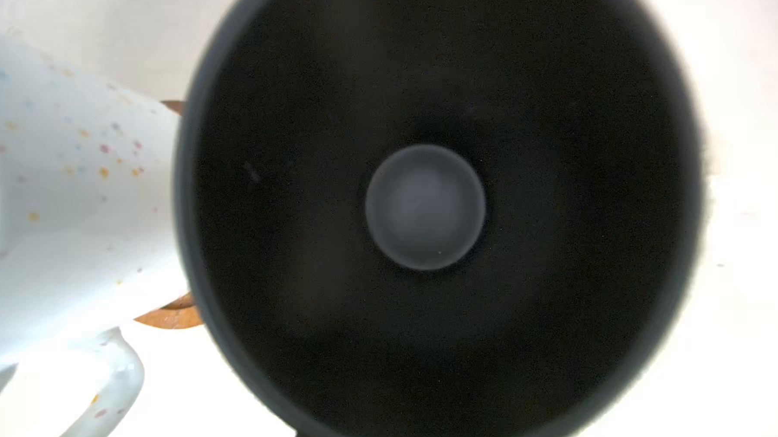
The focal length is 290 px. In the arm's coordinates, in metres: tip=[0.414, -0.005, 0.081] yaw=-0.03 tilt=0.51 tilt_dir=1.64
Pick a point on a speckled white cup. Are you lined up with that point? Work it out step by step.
Speckled white cup: pixel (89, 265)
Going straight down, the gripper lands at: (412, 324)
Offset right in the picture ≈ -0.082 m
Offset up in the picture ≈ 0.038 m
Picture right, in the arm's axes = (cos(yaw), sin(yaw)) = (cos(-0.03), sin(-0.03)) = (1.000, -0.030)
Picture up, in the arm's axes = (-sin(yaw), cos(yaw)) = (0.030, 1.000)
Move = offset right * picture right + offset up * picture up = -0.082 * (1.000, -0.030) + 0.038 * (0.030, 1.000) = (-0.081, 0.040) m
Goal = tip + move = (0.414, -0.005) + (-0.081, 0.040) = (0.333, 0.035) m
Distance to move = sqrt((-0.081)^2 + 0.040^2) = 0.090 m
Lined up (within 0.02 m)? 0.090 >= 0.02, so no
